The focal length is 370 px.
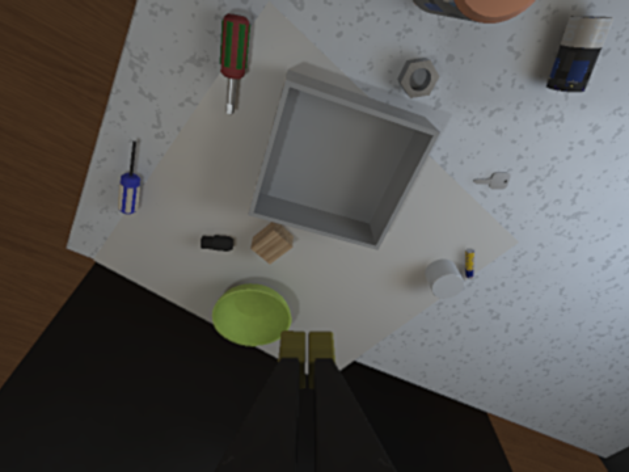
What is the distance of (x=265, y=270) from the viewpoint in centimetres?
50.6

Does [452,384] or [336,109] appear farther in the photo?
[452,384]

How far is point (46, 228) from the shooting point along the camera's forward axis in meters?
1.452

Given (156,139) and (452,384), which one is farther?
(452,384)

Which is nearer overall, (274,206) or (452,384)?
(274,206)

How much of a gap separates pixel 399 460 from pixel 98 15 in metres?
1.405

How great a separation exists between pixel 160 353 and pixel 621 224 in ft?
2.453

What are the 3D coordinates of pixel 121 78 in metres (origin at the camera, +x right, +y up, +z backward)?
(-0.193, 0.157, -0.367)

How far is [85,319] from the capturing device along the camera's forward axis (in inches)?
26.21

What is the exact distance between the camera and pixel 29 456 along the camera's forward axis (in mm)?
484

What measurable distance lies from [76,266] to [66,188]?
1.237 ft

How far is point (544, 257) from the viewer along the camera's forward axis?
50.9 centimetres

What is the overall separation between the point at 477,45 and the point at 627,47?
0.477 feet

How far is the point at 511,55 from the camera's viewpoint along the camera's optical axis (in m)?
0.369

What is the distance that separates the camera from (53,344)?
0.604 meters

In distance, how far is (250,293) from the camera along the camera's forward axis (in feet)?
1.711

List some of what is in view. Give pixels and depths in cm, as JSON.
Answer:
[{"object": "plug", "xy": [218, 243], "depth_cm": 45.9}, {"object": "nut", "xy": [427, 81], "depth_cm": 37.0}, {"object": "key", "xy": [495, 180], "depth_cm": 43.9}, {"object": "screwdriver", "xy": [233, 54], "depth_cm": 33.7}, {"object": "battery", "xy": [578, 53], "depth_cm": 34.2}, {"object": "bin", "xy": [338, 161], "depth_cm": 42.0}]

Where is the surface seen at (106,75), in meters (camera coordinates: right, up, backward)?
(-0.653, 0.503, -1.155)
